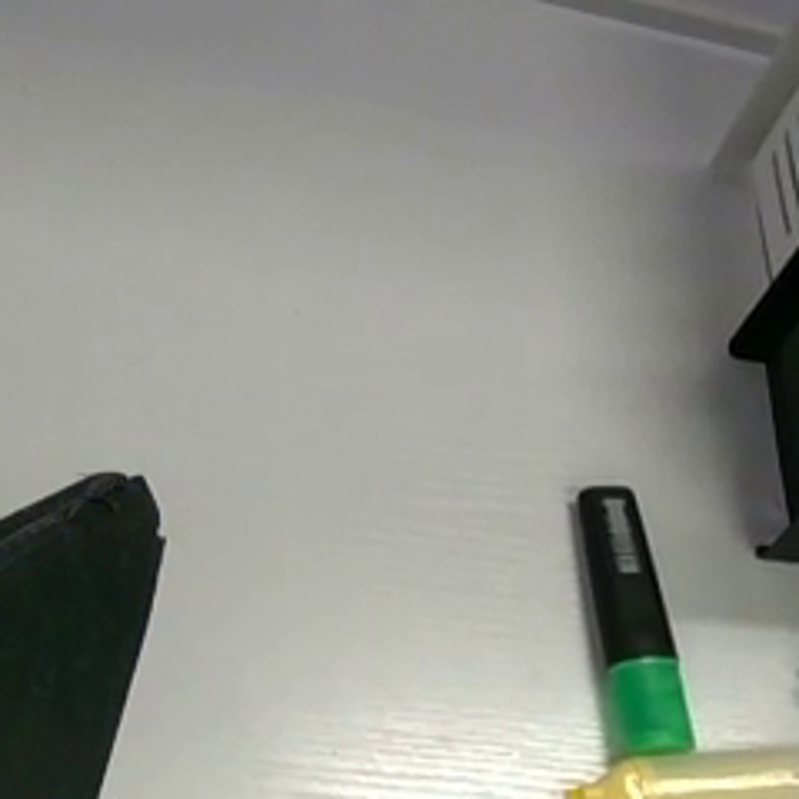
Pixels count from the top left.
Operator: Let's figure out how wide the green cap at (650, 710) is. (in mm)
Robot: 28 mm
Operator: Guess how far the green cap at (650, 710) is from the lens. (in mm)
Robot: 451 mm
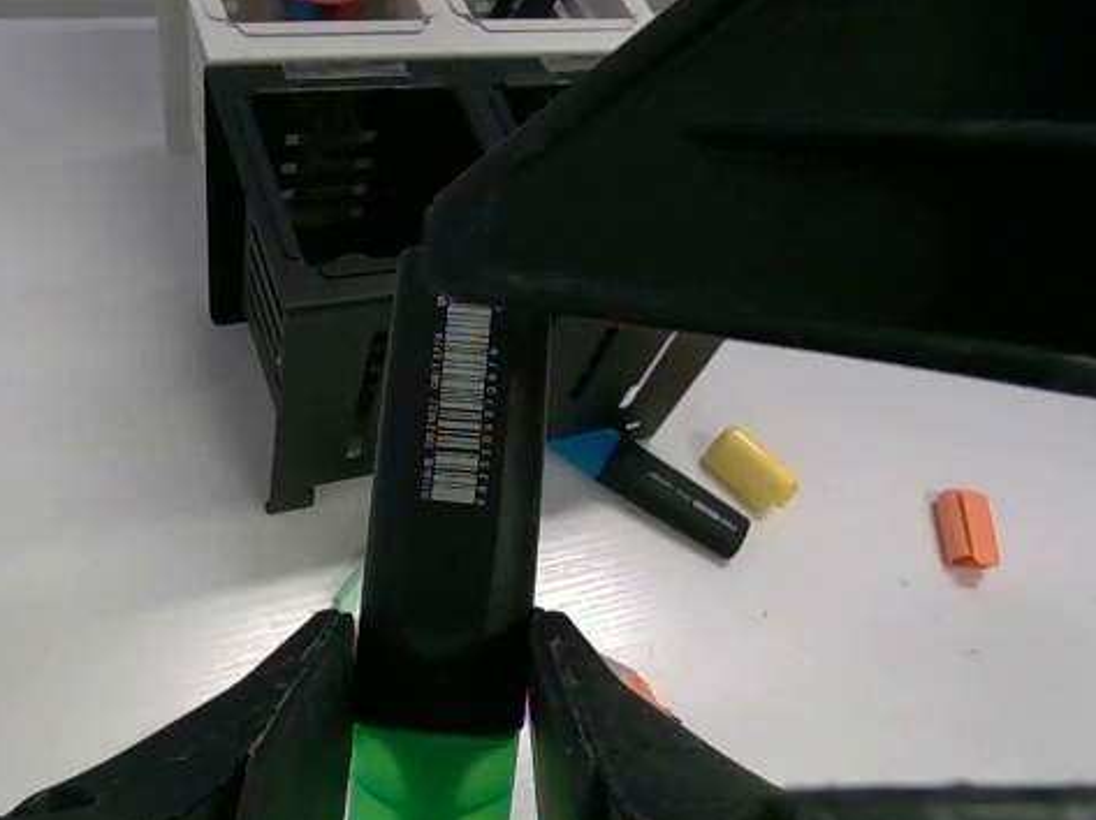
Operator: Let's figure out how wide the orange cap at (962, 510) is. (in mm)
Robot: 26 mm
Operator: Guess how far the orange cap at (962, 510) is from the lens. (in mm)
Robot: 445 mm
